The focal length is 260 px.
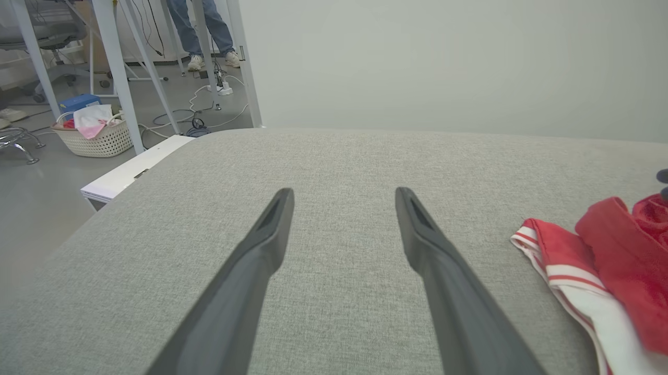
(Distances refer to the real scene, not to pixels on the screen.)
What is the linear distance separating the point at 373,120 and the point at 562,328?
591 mm

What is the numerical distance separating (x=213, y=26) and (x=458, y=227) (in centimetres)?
274.4

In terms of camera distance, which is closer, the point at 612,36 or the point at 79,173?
the point at 612,36

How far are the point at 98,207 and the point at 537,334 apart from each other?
95.8 cm

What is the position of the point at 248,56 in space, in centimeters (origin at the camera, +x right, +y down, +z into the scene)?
(-22.0, -30.9, 64.7)

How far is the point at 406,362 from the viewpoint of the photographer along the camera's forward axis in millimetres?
162

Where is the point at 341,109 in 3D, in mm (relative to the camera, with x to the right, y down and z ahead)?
(18, -185, 691)

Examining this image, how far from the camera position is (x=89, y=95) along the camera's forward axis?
130.7cm

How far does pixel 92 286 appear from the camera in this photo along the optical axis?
214mm

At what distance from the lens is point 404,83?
62.6cm

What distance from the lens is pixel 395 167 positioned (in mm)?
330

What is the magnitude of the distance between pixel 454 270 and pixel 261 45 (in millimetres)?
692

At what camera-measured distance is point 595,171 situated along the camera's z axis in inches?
12.34

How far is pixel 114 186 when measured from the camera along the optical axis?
673 millimetres

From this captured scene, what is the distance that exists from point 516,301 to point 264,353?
0.19m

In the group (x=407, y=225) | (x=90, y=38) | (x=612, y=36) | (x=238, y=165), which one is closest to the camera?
(x=407, y=225)

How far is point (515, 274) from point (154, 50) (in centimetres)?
316.8

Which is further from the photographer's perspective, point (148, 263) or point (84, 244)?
point (84, 244)

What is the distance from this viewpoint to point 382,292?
19.7 cm

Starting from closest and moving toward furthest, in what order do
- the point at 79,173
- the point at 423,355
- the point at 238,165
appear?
the point at 423,355 → the point at 238,165 → the point at 79,173

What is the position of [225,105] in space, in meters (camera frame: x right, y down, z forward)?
(-0.719, -0.471, 1.671)

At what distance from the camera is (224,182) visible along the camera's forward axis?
1.061 ft

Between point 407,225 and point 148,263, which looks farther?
point 148,263
